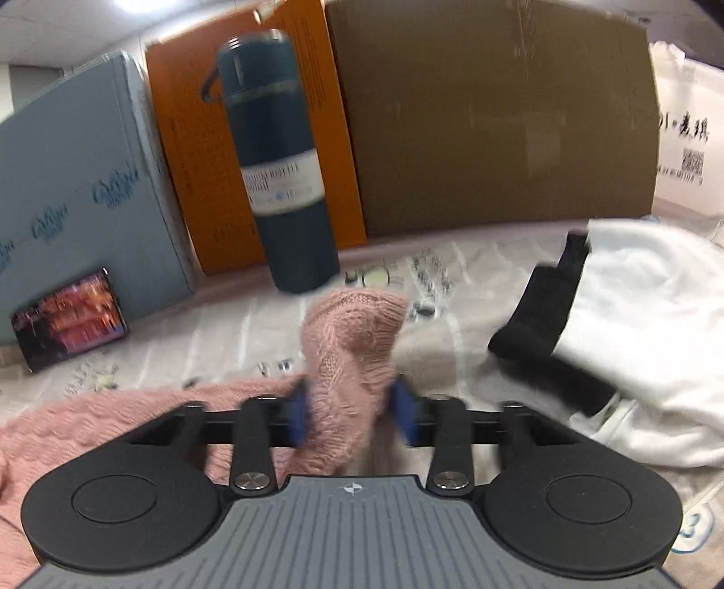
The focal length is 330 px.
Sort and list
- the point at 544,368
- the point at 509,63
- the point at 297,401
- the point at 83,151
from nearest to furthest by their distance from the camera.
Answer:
the point at 297,401 → the point at 544,368 → the point at 83,151 → the point at 509,63

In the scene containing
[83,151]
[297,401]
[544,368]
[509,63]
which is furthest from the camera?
[509,63]

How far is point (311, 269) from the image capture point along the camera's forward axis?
286mm

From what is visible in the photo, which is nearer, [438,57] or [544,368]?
[544,368]

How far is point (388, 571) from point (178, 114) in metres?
0.35

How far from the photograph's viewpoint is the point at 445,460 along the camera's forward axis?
64 mm

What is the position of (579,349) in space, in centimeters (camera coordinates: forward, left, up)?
(12.9, -10.5, -2.2)

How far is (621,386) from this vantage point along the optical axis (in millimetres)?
113

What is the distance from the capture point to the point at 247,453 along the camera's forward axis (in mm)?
66

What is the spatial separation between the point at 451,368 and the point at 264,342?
5.30 inches

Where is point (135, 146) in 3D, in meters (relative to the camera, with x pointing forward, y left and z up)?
(0.244, 0.201, 0.145)

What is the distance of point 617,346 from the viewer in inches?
5.20

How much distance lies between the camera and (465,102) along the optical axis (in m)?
0.29

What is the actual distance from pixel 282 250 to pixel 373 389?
7.33 inches

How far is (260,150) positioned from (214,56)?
4.88 inches

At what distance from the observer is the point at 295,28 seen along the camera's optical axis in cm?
23.2

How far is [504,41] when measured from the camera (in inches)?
9.60

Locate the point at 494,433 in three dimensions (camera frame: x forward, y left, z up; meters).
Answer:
(0.080, -0.038, -0.035)

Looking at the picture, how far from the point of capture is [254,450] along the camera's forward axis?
2.64 inches

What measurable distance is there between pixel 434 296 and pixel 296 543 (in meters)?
0.22

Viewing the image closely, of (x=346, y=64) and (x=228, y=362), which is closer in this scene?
(x=228, y=362)

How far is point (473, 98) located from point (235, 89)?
23.0 cm
